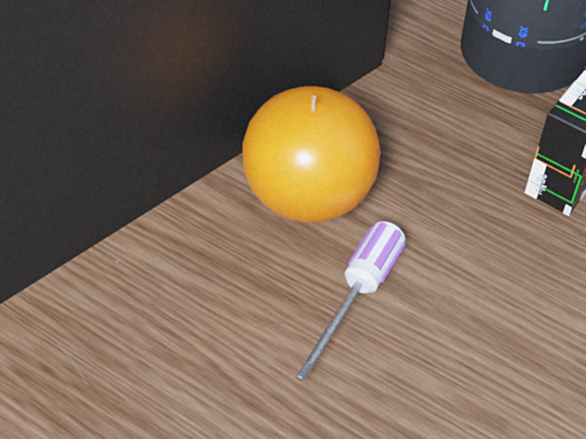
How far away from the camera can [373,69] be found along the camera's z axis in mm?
759

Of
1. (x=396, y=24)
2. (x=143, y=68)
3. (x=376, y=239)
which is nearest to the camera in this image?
(x=143, y=68)

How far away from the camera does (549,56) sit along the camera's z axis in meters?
0.72

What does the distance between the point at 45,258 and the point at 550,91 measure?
13.86 inches

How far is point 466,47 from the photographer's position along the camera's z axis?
0.76m

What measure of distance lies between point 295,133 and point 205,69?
0.06 m

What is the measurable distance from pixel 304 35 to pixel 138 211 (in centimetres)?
14.7

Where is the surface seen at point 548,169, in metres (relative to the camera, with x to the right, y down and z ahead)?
(0.153, -0.030, 0.668)

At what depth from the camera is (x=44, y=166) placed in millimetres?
587

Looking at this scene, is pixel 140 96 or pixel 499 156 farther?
pixel 499 156

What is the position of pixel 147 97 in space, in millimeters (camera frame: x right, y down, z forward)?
(-79, -67, 611)

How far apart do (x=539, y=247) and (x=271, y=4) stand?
0.704 ft

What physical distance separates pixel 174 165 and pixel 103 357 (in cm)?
12.5

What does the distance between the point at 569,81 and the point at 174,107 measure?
28.3 cm

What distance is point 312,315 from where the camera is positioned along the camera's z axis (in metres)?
0.63

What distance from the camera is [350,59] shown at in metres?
0.73

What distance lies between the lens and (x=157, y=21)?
1.896 feet

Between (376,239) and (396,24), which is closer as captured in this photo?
(376,239)

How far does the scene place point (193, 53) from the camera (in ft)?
2.02

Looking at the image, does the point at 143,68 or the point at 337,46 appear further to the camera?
the point at 337,46

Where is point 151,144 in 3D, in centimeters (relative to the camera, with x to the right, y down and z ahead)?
(-8.1, -4.3, 64.0)

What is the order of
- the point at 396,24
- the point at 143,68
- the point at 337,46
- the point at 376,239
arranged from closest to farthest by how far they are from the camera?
1. the point at 143,68
2. the point at 376,239
3. the point at 337,46
4. the point at 396,24

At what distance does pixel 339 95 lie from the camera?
647mm
